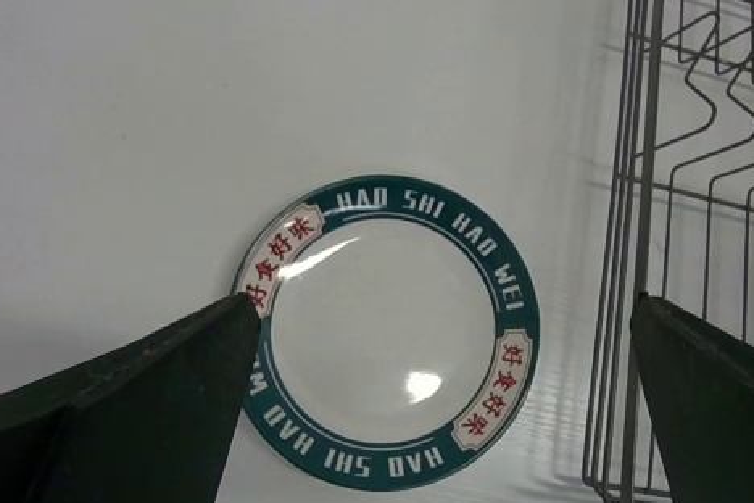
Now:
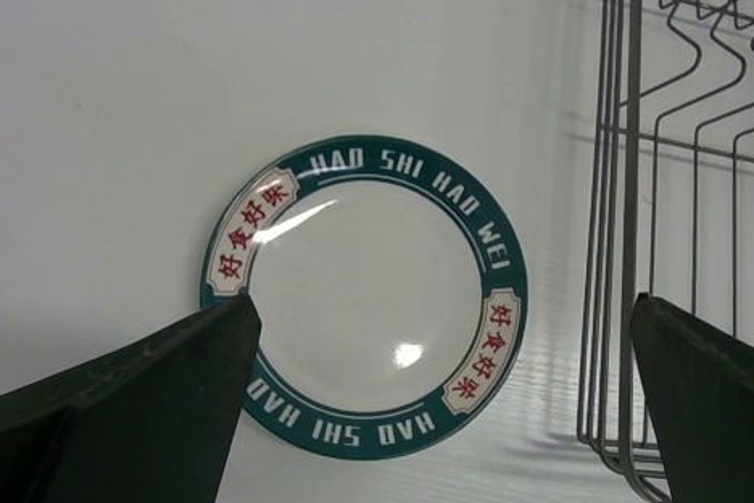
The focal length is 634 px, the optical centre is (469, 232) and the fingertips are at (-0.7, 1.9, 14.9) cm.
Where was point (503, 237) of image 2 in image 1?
[518, 279]
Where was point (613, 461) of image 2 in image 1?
out of view
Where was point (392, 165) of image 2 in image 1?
[414, 204]
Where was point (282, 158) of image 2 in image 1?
[310, 195]
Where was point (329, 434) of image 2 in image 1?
[341, 463]
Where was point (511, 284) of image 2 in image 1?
[524, 325]
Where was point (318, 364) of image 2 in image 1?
[334, 395]
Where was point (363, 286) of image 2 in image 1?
[381, 320]
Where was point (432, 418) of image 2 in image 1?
[441, 453]
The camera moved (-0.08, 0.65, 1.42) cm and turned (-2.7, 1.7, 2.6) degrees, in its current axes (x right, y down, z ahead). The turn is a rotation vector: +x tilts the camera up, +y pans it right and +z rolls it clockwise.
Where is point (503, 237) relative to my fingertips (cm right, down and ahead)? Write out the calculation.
Same point in image 1: (518, 279)
Lens distortion: small
With the camera's turn undone = (518, 279) rotated by (2.7, -1.7, -2.6) degrees = (500, 247)
Disparity in y = 247 - 237 = 10 px
Pixels from centre = 247 - 232 = 15 px
Depth = (focal length · move down - pixels from centre · move ahead) / disparity = (634 · 0.65 - 15 · 1.42) / 10 = (412.1 - 21.3) / 10 = 390.8 / 10 = 39.1 cm
Right of the camera = (x - centre x) · depth / focal length = (503 - 469) · 39.1 / 634 = 2.1 cm
Down from the camera = (y - centre y) · depth / focal length = (237 - 232) · 39.1 / 634 = 0.3 cm
From the fingertips = (right, down, depth) - fingertips = (2.1, 0.3, 39.1) - (-0.7, 1.9, 14.9) = (2.8, -1.6, 24.2) cm
Between the fingers? no
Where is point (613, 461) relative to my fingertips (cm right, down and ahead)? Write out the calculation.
Same point in image 1: out of view, so can't triangulate
Depth by eye ≈ 36.5 cm
Right of the camera = (x - centre x) · depth / focal length = (613 - 469) · 36.5 / 634 = 8.3 cm
Down from the camera = (y - centre y) · depth / focal length = (461 - 232) · 36.5 / 634 = 13.2 cm
From the fingertips = (right, down, depth) - fingertips = (8.3, 13.2, 36.5) - (-0.7, 1.9, 14.9) = (9.0, 11.3, 21.6) cm
Between the fingers? no
